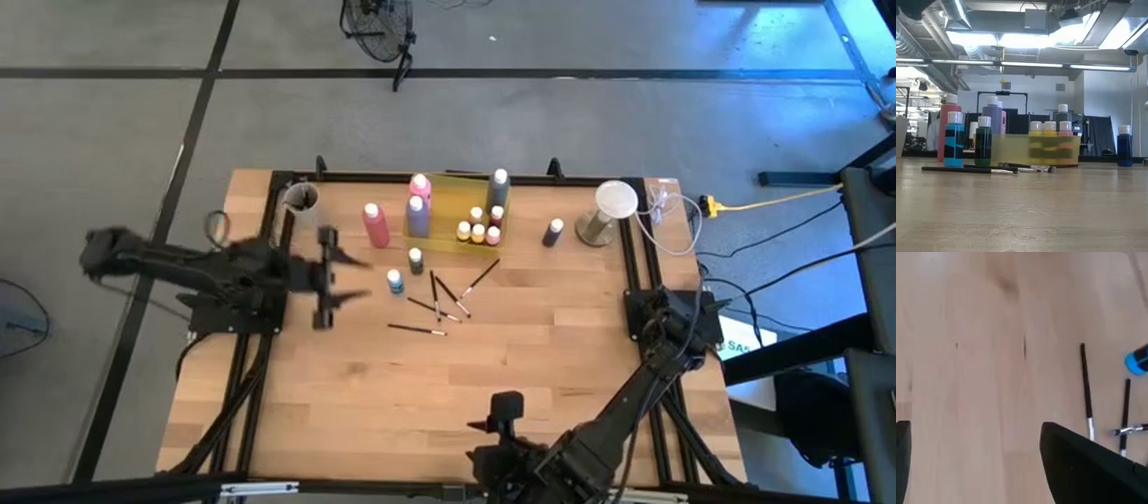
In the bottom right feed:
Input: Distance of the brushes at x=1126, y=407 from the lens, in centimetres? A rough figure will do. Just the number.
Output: 44
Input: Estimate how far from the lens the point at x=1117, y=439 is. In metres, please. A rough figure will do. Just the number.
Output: 0.41
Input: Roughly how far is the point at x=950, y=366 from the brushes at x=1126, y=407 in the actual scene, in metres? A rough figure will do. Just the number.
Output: 0.24
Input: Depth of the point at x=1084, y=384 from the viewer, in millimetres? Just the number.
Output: 416
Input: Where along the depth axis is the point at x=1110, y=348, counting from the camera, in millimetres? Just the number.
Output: 473
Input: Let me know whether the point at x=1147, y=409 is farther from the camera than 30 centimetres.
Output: Yes
